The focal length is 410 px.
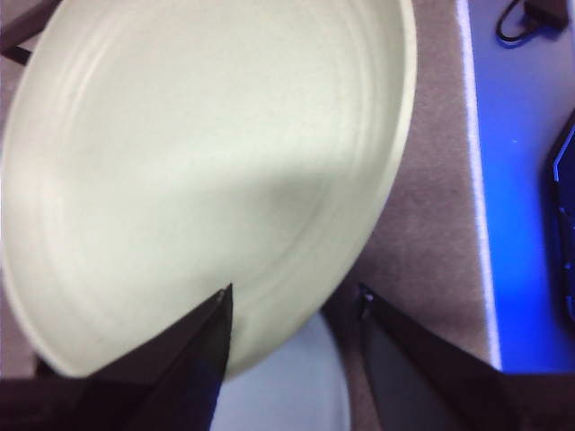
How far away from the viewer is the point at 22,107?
23.9 centimetres

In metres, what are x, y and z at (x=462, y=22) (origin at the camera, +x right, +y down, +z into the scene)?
(0.093, -0.107, 0.227)

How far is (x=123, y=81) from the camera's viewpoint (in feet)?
0.772

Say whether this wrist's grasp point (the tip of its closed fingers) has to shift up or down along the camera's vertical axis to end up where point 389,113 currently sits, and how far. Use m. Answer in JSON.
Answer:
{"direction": "up", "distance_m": 0.064}

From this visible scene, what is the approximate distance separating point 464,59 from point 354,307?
14.8 cm

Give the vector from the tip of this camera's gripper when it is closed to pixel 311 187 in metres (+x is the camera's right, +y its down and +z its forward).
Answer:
(0.008, -0.040, 0.046)

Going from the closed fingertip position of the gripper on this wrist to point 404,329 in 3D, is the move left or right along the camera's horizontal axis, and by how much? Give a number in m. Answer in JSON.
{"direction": "right", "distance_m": 0.027}

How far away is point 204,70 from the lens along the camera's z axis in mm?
205

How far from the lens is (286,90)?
7.41 inches

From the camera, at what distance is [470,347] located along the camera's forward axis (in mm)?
202

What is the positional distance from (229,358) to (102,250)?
12.2cm

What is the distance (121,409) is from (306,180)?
0.421 feet

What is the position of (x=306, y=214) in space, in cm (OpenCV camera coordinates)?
(0.5, -0.1, 17.9)

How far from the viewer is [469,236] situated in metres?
0.209

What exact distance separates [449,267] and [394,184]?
5.3cm

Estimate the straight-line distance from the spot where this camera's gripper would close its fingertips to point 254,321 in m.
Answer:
0.022

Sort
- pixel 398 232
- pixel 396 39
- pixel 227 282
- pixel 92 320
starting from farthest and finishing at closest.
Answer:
pixel 398 232 → pixel 92 320 → pixel 227 282 → pixel 396 39

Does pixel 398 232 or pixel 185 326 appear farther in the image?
pixel 398 232

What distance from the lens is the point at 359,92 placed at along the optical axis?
16.9cm

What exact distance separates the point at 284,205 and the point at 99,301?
0.354 ft

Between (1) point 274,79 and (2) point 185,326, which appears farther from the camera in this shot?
(1) point 274,79

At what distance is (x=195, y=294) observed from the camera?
18.6 cm

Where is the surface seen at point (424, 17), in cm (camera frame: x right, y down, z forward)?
(7.4, -11.4, 23.4)

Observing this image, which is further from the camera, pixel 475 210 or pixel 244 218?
pixel 475 210

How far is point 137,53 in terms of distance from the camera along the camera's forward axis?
0.753 feet

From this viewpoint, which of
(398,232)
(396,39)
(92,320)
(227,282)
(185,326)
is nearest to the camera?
(185,326)

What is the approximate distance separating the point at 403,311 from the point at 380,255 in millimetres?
32
